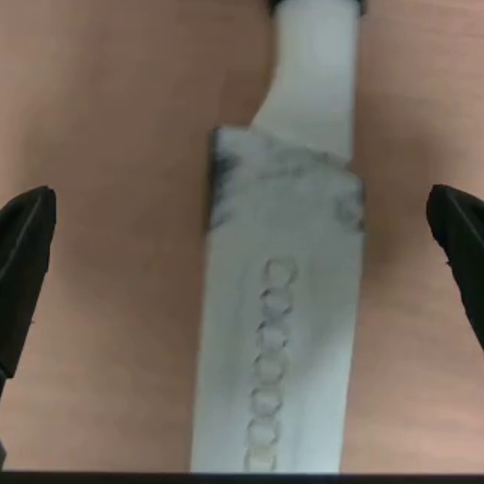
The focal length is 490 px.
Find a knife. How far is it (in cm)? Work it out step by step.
Location: (286, 226)
Edges: (211, 201), (362, 211)
Apparent size = sqrt((362 - 211)^2 + (211 - 201)^2) = 151 px
Physical size ≈ 4.9 cm
Distance from the camera = focal length * physical size / apparent size = 490 * 4.9 / 151 = 15.9 cm
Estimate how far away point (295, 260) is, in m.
0.159
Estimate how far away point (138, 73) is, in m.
0.179
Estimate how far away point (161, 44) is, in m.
0.180
